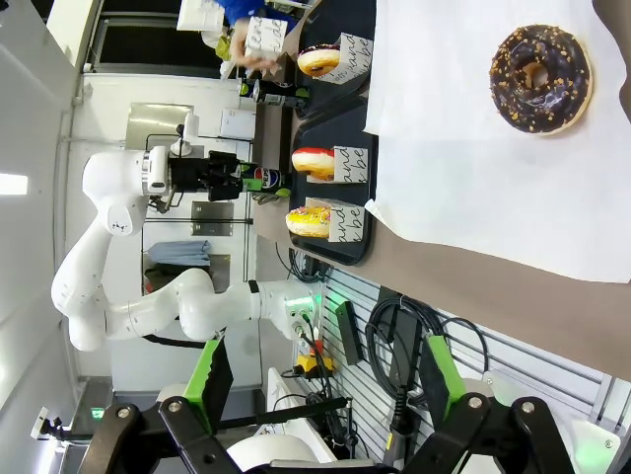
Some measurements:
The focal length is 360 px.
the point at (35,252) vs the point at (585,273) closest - The point at (585,273)
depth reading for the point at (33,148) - 224.6 centimeters
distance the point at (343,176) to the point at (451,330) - 30.6 centimeters
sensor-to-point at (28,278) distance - 234.7 centimeters
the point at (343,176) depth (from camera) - 49.0 centimeters
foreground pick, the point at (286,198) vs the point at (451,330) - The point at (451,330)
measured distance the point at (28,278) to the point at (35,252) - 26.9 centimeters
